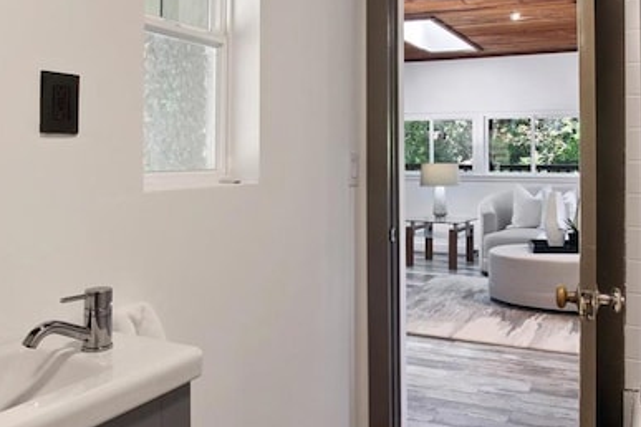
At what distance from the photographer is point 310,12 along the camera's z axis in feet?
7.78

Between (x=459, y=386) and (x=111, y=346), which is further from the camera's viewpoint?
(x=459, y=386)

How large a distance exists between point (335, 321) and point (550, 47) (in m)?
6.34

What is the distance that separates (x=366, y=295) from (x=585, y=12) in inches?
59.6

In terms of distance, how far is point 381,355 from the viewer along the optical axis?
266cm

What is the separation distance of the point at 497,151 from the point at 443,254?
1525 millimetres

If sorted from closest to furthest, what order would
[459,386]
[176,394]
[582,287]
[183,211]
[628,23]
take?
[176,394]
[582,287]
[183,211]
[628,23]
[459,386]

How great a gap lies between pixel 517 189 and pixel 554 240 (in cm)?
199

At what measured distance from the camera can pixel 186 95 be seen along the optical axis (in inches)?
78.4

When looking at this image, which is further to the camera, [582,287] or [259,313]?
[259,313]

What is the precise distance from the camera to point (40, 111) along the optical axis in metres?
1.42

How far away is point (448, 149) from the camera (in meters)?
9.07

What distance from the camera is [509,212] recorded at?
790 cm

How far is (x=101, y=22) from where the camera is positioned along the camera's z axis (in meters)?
1.56

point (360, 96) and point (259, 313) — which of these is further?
point (360, 96)

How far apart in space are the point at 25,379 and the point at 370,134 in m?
1.70

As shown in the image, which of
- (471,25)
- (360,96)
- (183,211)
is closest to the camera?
(183,211)

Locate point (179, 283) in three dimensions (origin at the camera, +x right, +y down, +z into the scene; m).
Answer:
(-0.36, 0.18, 1.77)

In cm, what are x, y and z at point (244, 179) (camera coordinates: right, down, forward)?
(-23, -10, 211)

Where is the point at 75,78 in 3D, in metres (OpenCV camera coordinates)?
(-0.50, -0.27, 1.49)

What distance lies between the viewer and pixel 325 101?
8.11ft

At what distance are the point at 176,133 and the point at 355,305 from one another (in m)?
1.11

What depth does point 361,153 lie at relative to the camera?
2.70 m
